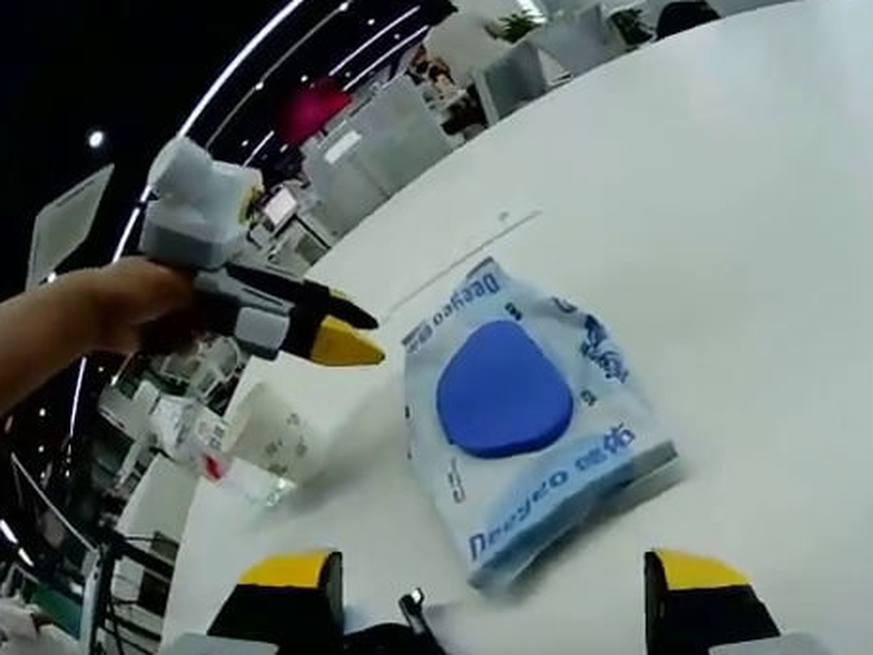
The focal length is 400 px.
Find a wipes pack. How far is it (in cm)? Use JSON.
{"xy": [533, 424], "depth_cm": 20.6}
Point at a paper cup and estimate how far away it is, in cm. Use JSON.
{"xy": [274, 440], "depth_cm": 31.9}
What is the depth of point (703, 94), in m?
0.36
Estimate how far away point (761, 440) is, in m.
0.15
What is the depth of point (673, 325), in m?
0.21
